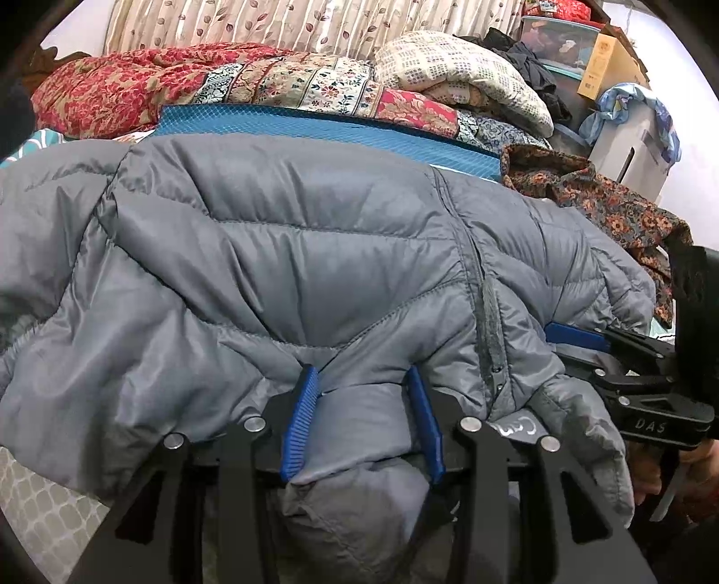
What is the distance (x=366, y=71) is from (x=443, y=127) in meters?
0.426

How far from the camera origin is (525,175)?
422mm

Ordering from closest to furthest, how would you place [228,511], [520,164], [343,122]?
[228,511], [520,164], [343,122]

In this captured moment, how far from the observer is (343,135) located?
1.545 ft

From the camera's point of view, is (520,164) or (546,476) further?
(520,164)

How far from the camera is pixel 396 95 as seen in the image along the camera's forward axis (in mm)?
563

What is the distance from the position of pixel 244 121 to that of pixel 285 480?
628mm

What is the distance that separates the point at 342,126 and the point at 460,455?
2.115 feet

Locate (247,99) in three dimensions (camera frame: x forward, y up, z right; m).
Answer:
(0.489, 0.497, -0.274)

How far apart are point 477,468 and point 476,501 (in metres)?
0.011

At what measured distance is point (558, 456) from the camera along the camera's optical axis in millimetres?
57

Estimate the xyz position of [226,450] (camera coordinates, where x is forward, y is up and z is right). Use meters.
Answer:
(0.063, -0.041, -0.037)

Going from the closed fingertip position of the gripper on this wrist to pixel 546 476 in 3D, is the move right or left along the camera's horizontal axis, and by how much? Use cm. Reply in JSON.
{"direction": "right", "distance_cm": 5.1}

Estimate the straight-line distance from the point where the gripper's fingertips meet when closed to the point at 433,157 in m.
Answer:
0.496

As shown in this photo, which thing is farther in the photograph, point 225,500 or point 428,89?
point 428,89

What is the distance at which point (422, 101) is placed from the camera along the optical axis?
58.9cm

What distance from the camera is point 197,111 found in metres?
0.455

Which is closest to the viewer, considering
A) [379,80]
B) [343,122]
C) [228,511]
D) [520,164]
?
[228,511]

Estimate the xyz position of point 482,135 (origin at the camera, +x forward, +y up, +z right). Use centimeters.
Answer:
(65.1, 50.3, 36.2)

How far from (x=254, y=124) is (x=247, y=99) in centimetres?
14.7

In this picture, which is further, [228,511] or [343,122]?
[343,122]

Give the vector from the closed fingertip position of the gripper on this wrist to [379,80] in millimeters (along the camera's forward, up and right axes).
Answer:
(518, 732, 60)

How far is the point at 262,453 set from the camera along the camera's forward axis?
6.6cm

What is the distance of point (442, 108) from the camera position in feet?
2.007

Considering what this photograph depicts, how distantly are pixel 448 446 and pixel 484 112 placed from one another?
96.0 cm

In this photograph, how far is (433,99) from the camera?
0.650m

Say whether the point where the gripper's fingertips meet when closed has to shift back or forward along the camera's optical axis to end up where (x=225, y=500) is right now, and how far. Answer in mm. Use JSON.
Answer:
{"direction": "back", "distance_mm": 84}
